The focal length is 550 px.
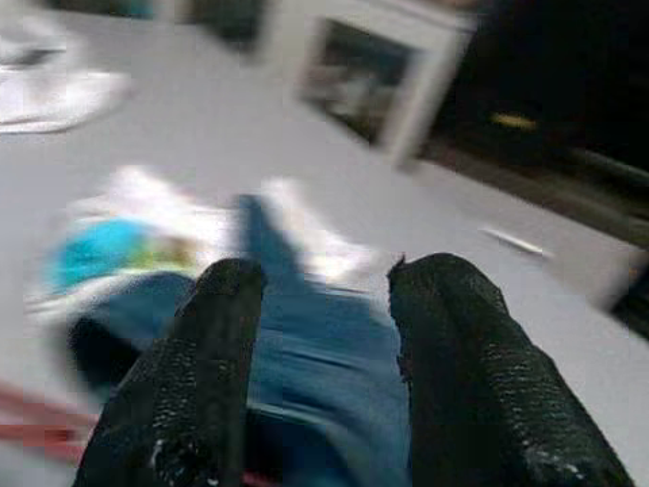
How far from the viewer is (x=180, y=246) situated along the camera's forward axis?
17.40 inches

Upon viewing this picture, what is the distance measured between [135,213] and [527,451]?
44.6 cm

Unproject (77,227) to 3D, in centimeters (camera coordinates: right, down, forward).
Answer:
(-21.7, -1.4, 46.5)

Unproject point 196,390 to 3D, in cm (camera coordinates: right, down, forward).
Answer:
(-1.5, 1.7, 6.5)

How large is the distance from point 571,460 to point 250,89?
0.97 m

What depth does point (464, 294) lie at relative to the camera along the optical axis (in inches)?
3.31

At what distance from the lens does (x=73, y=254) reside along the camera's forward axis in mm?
411

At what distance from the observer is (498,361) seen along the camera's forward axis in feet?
0.23

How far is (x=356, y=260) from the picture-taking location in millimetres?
585

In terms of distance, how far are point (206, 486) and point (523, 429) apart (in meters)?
0.04

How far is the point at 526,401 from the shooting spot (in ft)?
0.21

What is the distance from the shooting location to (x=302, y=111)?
965 millimetres

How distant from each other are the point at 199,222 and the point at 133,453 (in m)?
0.41

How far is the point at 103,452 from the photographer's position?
0.202ft

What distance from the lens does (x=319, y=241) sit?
0.58 m

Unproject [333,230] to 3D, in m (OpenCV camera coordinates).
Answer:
(0.009, -0.016, 0.645)
